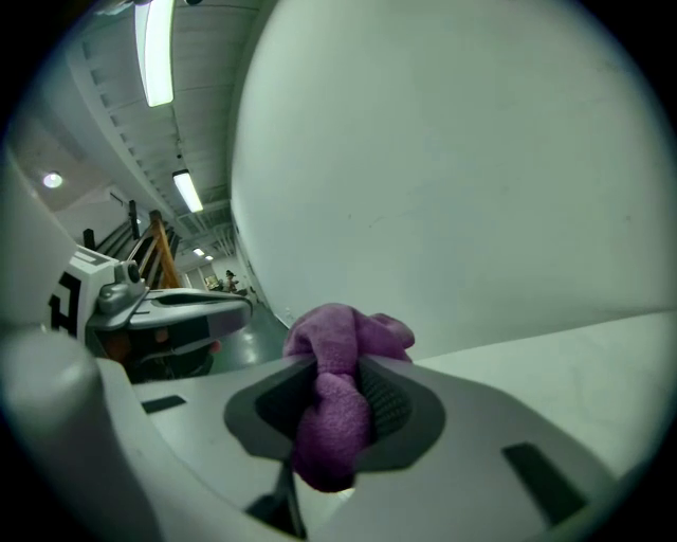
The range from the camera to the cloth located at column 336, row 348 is 0.09m.
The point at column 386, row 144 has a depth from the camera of 0.25m.
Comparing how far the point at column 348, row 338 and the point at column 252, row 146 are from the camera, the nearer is the point at column 348, row 338.
